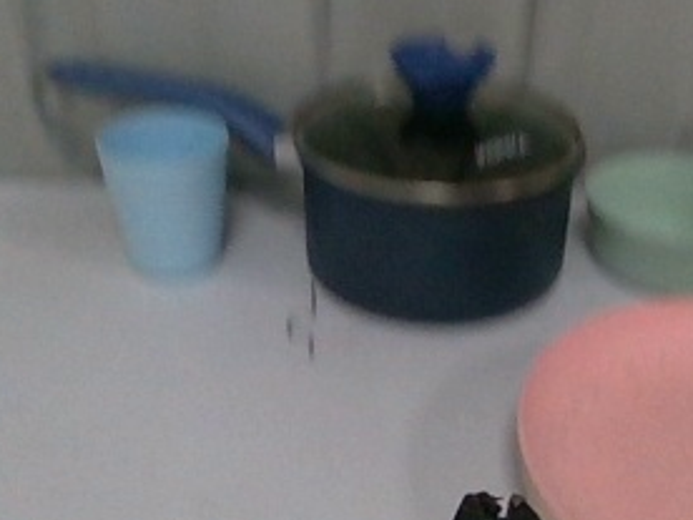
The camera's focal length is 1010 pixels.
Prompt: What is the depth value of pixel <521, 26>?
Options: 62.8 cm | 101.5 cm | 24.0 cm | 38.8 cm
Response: 62.8 cm

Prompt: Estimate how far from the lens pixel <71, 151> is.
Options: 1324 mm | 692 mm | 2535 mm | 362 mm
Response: 692 mm

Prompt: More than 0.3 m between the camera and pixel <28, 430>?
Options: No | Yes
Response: Yes

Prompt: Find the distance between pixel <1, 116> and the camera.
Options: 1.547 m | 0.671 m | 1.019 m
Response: 0.671 m

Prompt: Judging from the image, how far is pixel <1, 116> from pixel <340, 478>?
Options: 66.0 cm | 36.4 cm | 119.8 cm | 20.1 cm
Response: 36.4 cm

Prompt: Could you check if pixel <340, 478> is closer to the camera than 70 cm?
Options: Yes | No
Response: Yes

